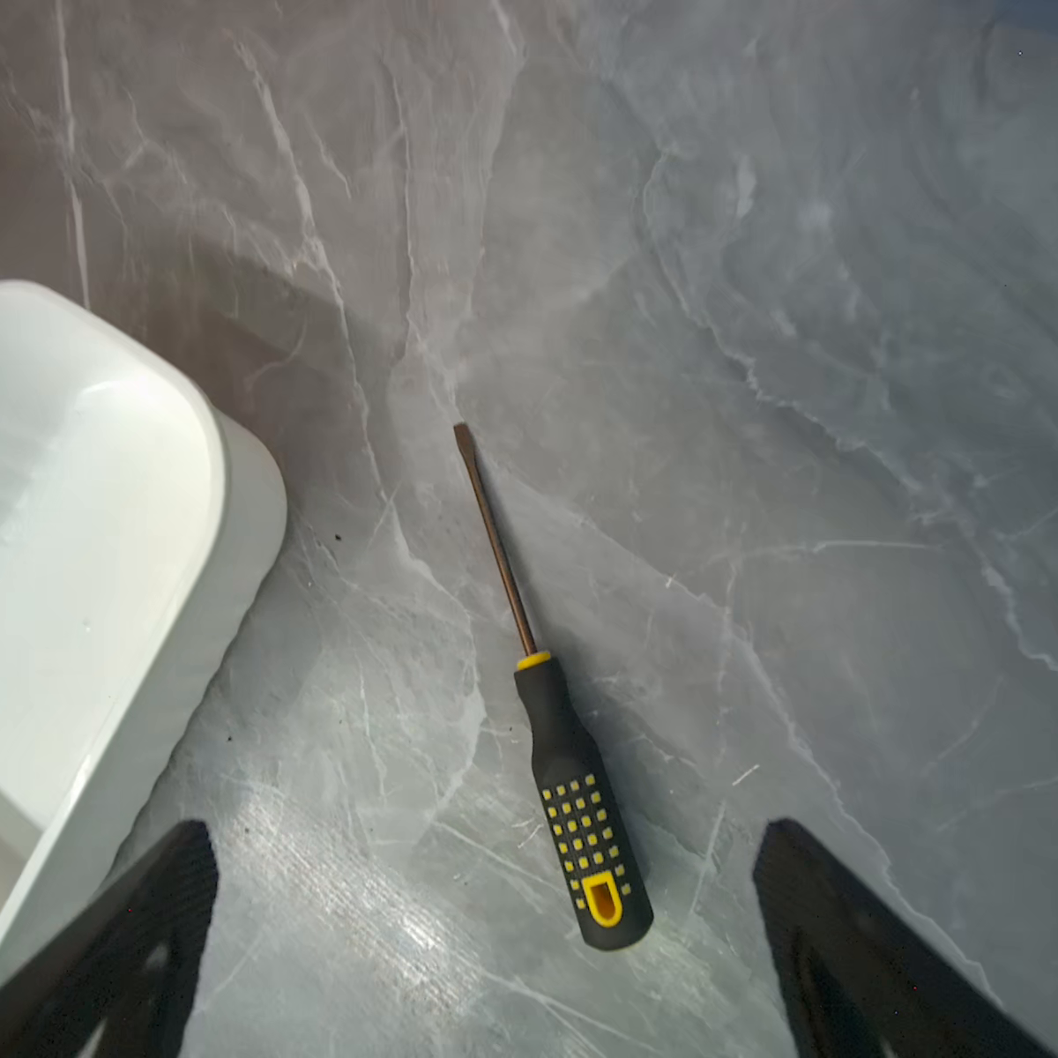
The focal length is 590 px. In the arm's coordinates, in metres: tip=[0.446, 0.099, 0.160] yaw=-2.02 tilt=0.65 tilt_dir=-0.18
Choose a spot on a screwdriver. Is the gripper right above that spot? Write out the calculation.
Screwdriver: at (582, 813)
Going straight down, the gripper lands at: (563, 718)
Offset right in the image ≈ 0.007 m
Offset up in the image ≈ -0.028 m
Image right, in the arm's axes = (cos(yaw), sin(yaw)) = (cos(-2.02), sin(-2.02)) = (-0.434, -0.901)
Image up, in the arm's axes = (-sin(yaw), cos(yaw)) = (0.901, -0.434)
Move = offset right × image right + offset up × image up = 0.007 × (-0.434, -0.901) + (-0.028) × (0.901, -0.434) = (-0.028, 0.006) m
Target = tip + move = (0.446, 0.099) + (-0.028, 0.006) = (0.418, 0.105) m
Distance to move = √((-0.028)² + 0.006²) = 0.029 m
Lined up (within 0.02 m)? 0.029 ≥ 0.02, so no
